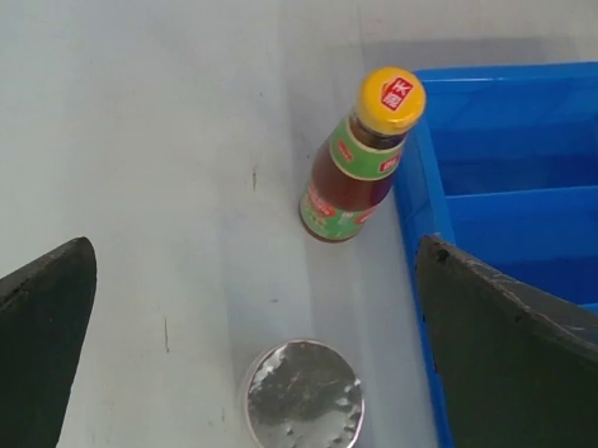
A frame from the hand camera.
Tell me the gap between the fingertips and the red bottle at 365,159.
Approx. 16.5 centimetres
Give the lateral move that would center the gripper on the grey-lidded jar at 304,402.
Right 2.2 centimetres
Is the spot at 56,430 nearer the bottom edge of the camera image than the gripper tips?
Yes
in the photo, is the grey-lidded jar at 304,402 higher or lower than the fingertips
Lower
